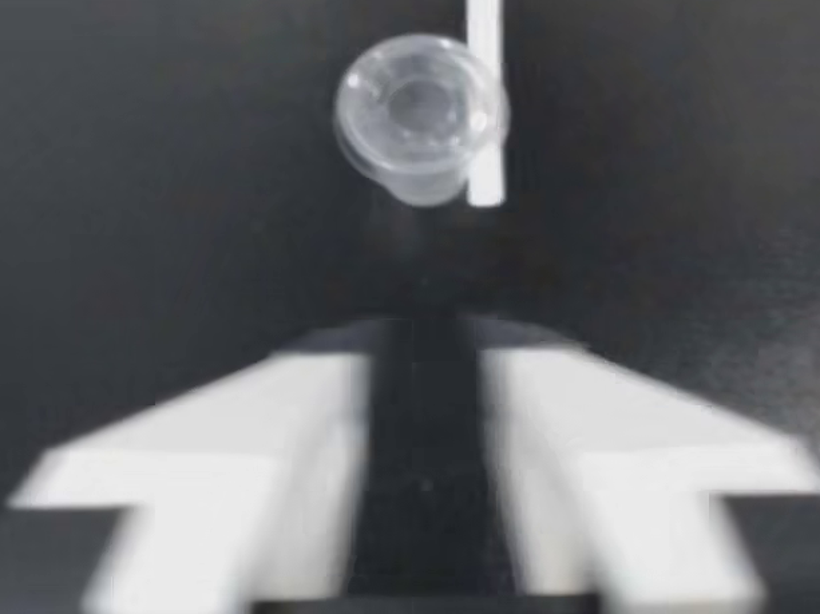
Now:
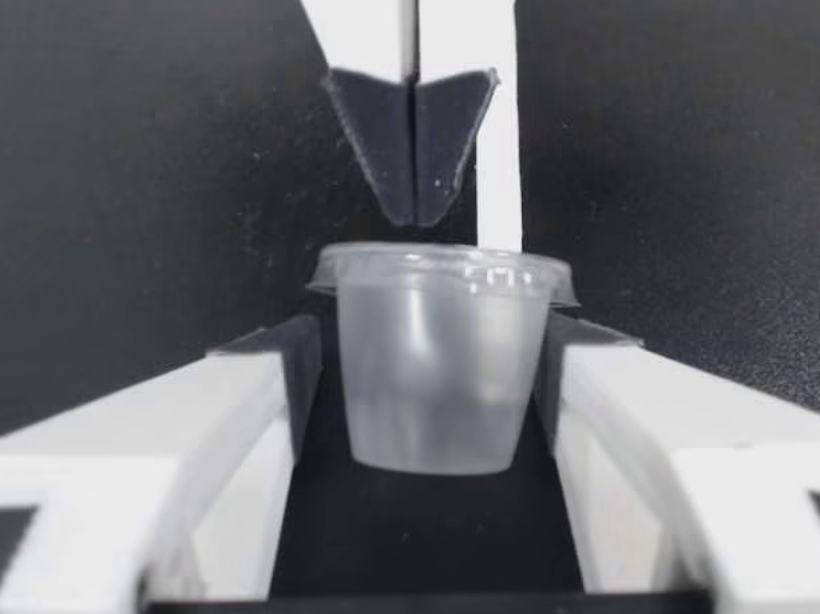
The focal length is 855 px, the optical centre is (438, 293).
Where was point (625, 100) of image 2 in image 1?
[568, 16]
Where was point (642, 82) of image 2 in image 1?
[580, 4]
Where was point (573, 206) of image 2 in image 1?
[531, 82]
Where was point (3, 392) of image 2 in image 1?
[168, 194]
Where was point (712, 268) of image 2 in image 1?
[618, 119]
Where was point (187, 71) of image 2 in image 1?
out of view
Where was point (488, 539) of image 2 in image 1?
[474, 276]
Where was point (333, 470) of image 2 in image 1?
[378, 237]
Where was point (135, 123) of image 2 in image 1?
[244, 30]
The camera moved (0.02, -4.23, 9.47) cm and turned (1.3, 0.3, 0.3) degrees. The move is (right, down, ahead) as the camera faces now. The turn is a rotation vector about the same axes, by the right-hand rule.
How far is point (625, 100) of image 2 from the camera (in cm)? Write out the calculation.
Match in image 1: (568, 16)
Lens distortion: small
Without the rotation = (568, 16) rotated by (-1.3, -0.3, -0.3) degrees = (561, 37)
Shift in x = 561 - 625 = -64 px
Pixels from centre = 561 - 438 = 123 px
Depth = (focal length · move right - pixels from centre · move ahead) / shift = (855 · 0.02 - 123 · 9.47) / (-64) = (17.1 - 1164.81) / (-64) = -1147.71 / (-64) = 17.9 cm
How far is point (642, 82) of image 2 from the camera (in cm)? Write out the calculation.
Match in image 1: (580, 4)
Lens distortion: small
Without the rotation = (580, 4) rotated by (-1.3, -0.3, -0.3) degrees = (573, 25)
Shift in x = 573 - 642 = -69 px
Pixels from centre = 573 - 438 = 135 px
Depth = (focal length · move right - pixels from centre · move ahead) / shift = (855 · 0.02 - 135 · 9.47) / (-69) = (17.1 - 1278.45) / (-69) = -1261.35 / (-69) = 18.3 cm
